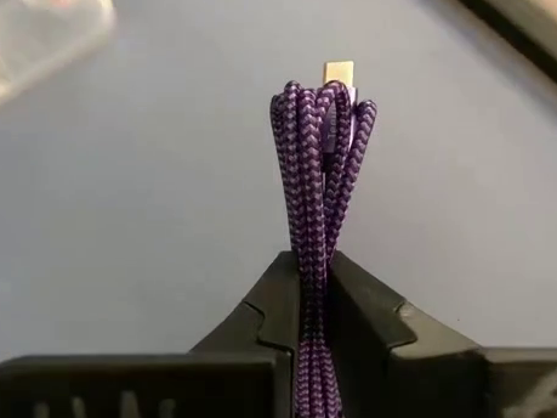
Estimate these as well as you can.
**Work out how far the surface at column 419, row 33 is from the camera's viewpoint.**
About 23.4 centimetres.

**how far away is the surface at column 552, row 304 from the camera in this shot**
About 18.6 centimetres.

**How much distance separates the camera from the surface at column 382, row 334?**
About 6.4 centimetres.

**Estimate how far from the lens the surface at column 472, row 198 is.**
About 20.2 centimetres.

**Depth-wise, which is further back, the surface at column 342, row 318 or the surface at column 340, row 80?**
The surface at column 340, row 80.

